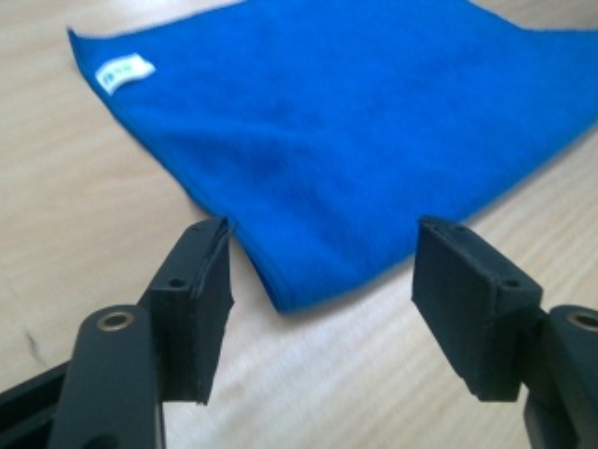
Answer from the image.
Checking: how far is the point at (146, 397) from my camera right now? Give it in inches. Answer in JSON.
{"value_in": 2.0}
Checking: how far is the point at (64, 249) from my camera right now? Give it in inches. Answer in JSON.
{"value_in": 7.0}
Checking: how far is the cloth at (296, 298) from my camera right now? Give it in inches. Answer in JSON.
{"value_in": 6.8}
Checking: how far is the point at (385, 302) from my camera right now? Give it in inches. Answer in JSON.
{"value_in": 7.0}
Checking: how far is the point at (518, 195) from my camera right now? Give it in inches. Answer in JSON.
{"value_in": 8.7}
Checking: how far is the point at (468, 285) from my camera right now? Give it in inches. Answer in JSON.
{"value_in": 3.2}
